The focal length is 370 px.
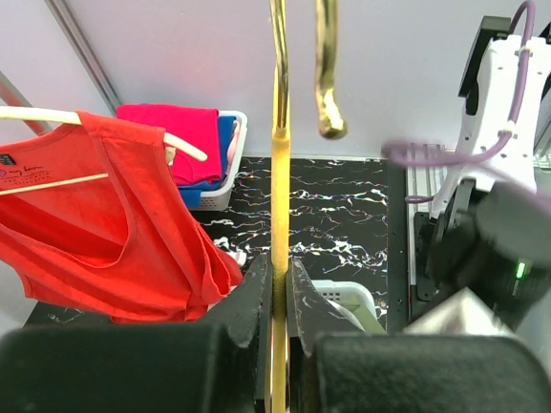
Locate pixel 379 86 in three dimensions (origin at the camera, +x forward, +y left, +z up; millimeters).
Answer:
(805, -226, 260)

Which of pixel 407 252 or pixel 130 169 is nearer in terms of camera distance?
pixel 130 169

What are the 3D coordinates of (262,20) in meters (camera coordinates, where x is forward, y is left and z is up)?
(0.742, 0.026, 0.367)

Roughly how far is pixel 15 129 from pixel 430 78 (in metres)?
0.825

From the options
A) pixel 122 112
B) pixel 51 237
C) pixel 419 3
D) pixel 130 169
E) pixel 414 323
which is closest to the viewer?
pixel 414 323

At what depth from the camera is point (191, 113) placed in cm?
86.9

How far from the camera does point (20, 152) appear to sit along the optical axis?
1.343ft

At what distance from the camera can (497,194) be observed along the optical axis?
224 mm

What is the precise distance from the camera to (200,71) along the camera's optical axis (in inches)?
33.66

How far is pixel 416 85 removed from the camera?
78.9cm

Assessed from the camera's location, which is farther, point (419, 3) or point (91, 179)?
point (419, 3)

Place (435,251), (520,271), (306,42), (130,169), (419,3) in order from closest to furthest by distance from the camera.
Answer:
(520,271) → (435,251) → (130,169) → (419,3) → (306,42)

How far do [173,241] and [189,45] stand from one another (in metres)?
0.511

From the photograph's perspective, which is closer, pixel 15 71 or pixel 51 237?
pixel 51 237

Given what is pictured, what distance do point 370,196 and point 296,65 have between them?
1.065 ft

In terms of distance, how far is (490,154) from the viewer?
1.037ft

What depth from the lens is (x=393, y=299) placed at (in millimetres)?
677

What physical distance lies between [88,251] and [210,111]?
0.444 metres

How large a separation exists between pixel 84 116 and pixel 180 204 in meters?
0.141

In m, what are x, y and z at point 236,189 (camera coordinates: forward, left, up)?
(0.893, 0.093, 0.040)

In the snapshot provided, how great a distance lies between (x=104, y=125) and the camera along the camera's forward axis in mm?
359

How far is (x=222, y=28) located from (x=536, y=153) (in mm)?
744

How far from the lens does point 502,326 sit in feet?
0.721
